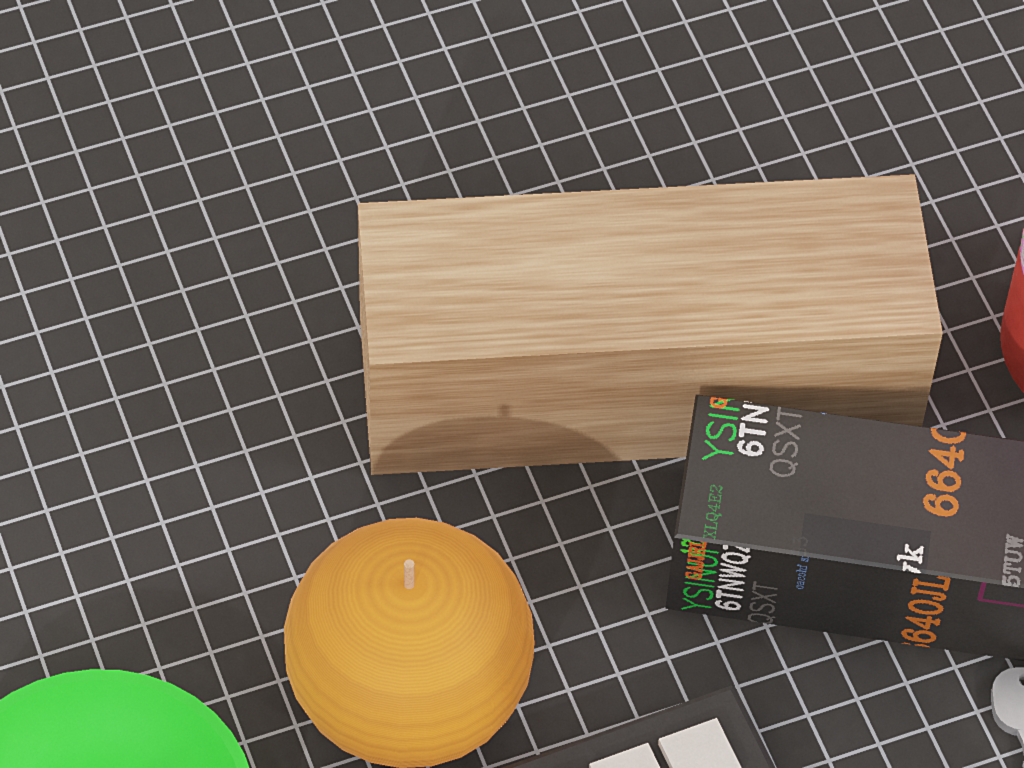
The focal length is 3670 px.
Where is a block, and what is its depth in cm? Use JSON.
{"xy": [636, 316], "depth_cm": 95.1}
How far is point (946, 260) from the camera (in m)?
1.029
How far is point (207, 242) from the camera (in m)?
1.026
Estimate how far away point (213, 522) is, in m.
0.976
